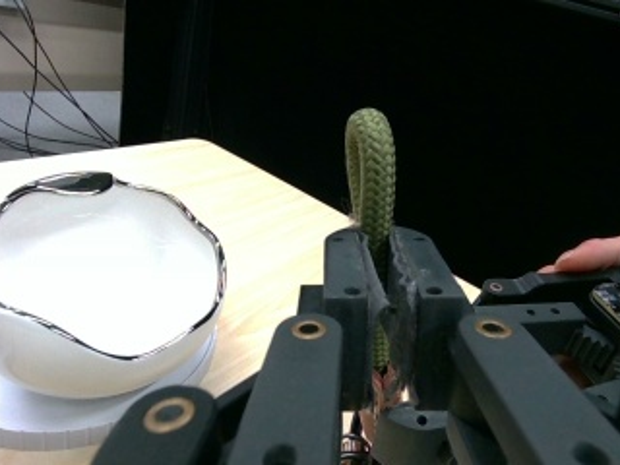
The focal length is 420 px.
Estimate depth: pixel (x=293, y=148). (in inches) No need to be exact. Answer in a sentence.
Measured from the camera, pixel (x=293, y=148) is 49 inches away.
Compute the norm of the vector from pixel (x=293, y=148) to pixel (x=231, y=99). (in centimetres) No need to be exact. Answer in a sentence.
distance from pixel (x=293, y=148) to pixel (x=231, y=99) is roughly 29 centimetres
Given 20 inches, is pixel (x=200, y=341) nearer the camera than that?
Yes.
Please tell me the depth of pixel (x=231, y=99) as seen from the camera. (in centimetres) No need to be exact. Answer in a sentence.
Along the camera's viewing axis, pixel (x=231, y=99) is 136 centimetres out.
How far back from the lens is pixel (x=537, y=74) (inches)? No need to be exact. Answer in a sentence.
The estimated depth of pixel (x=537, y=74) from the camera is 32 inches.
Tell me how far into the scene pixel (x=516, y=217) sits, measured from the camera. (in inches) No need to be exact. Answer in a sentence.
From the lens, pixel (x=516, y=217) is about 36 inches away.
